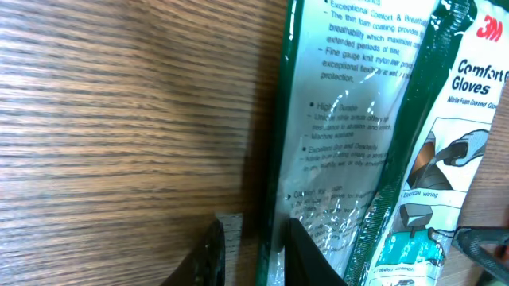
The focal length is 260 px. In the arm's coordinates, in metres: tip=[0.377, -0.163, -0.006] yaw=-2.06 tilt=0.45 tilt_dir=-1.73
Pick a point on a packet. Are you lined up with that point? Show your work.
Packet: pixel (460, 75)
Where the gripper would land: (243, 221)
Error right in the image ≈ 0.099 m
Error up in the image ≈ 0.057 m
Image right, in the arm's axes = (cos(yaw), sin(yaw)) = (cos(-2.06), sin(-2.06)) = (-0.470, -0.883)
Image up, in the arm's axes = (-sin(yaw), cos(yaw)) = (0.883, -0.470)
Move = error right × image right + error up × image up = 0.099 × (-0.470, -0.883) + 0.057 × (0.883, -0.470) = (0.004, -0.114) m
Target = tip + move = (0.377, -0.163) + (0.004, -0.114) = (0.381, -0.277) m
Distance to move = √(0.004² + (-0.114)²) = 0.114 m
Lined up (within 0.02 m)? 0.114 ≥ 0.02, so no
